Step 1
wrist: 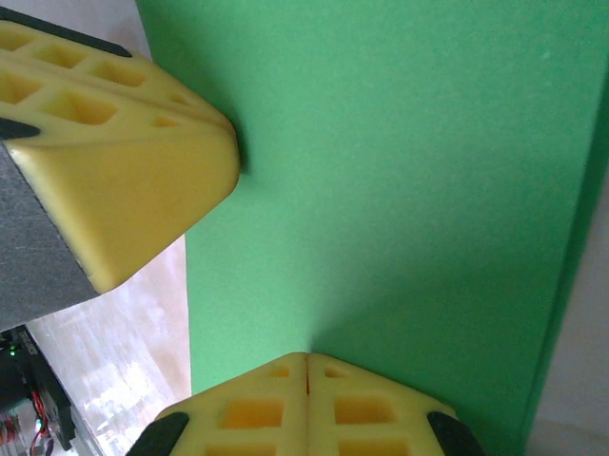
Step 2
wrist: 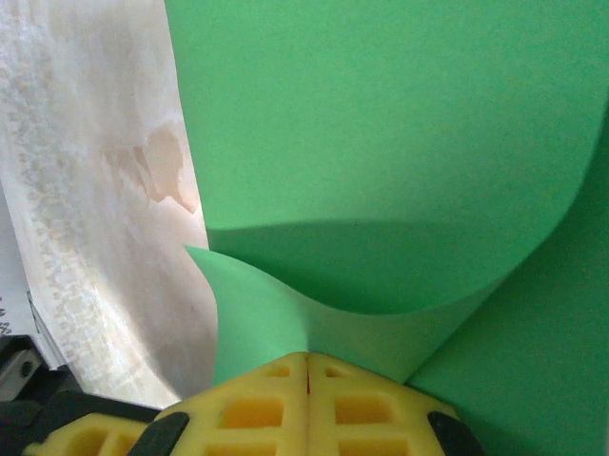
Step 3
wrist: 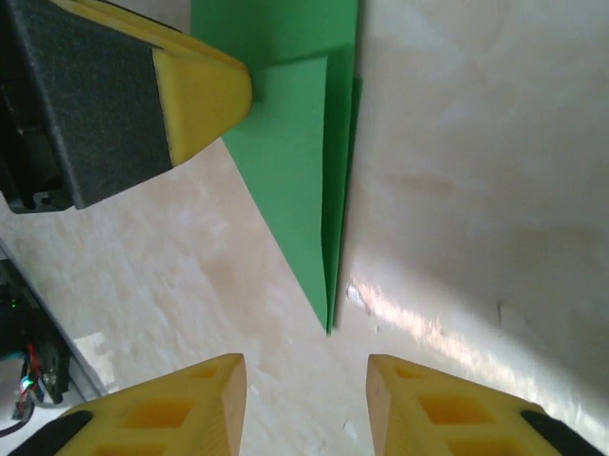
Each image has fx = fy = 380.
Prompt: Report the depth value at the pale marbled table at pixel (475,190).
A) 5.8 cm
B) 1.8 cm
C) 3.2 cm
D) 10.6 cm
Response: D

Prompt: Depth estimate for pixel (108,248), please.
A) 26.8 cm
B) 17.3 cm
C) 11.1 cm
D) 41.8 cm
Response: A

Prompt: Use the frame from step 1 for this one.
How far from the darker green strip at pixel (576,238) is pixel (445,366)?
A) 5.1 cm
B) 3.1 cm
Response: B

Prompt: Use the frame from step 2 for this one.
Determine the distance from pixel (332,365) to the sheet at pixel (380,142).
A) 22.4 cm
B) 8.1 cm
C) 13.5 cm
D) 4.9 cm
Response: D

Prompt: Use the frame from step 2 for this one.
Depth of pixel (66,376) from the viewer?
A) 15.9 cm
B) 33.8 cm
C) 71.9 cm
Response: A

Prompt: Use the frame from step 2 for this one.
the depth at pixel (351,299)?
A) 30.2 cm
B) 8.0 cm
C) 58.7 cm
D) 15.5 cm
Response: B

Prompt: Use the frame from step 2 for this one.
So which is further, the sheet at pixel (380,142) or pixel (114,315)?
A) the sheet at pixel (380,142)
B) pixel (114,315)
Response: B

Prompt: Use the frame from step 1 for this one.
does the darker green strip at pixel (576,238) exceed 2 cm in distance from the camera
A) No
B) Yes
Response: B

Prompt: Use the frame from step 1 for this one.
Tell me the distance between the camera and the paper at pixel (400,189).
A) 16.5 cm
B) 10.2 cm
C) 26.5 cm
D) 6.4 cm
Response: D

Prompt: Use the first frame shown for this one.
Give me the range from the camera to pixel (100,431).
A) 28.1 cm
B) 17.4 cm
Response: A

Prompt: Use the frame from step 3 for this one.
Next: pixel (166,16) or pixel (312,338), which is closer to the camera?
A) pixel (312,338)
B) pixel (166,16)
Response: A

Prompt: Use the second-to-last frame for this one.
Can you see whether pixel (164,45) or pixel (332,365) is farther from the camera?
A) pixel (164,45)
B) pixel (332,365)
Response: A

